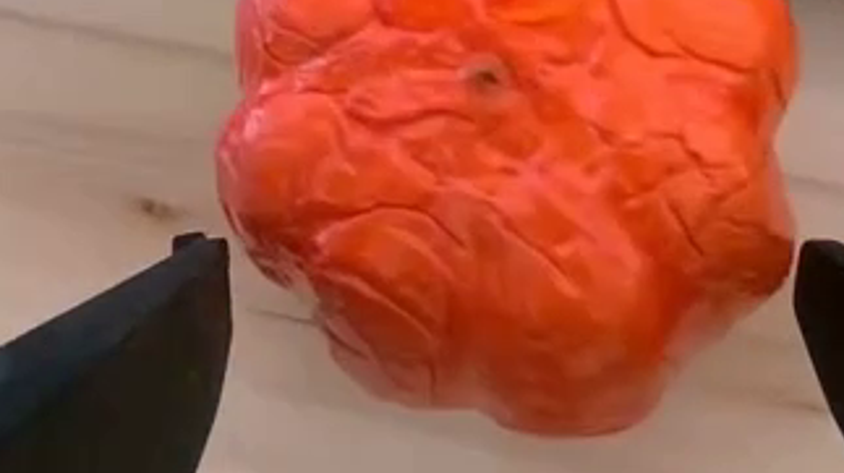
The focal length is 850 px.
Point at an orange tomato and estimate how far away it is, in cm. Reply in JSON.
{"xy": [497, 171], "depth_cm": 9.4}
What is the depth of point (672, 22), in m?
0.098
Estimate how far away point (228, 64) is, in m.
0.159
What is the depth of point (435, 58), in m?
0.099
